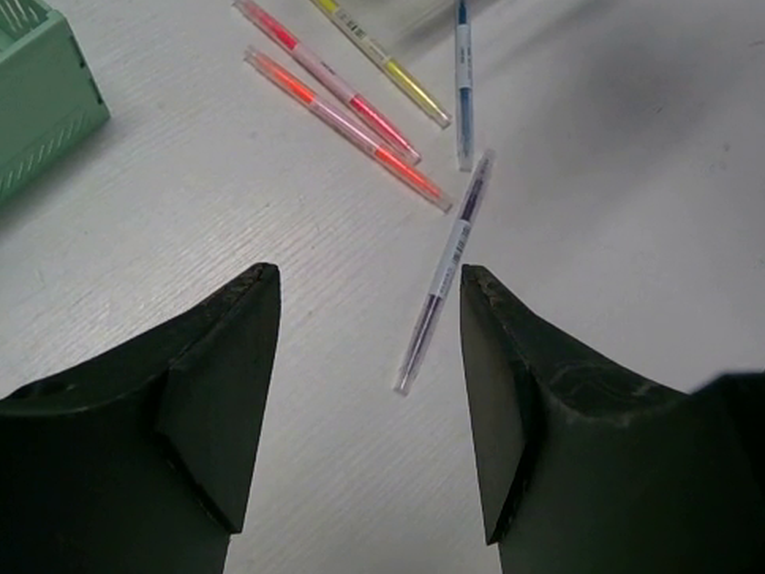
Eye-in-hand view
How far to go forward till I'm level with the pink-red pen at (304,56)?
230mm
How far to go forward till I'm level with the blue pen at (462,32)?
269mm
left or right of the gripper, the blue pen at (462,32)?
Right
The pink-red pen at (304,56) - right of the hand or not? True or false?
False
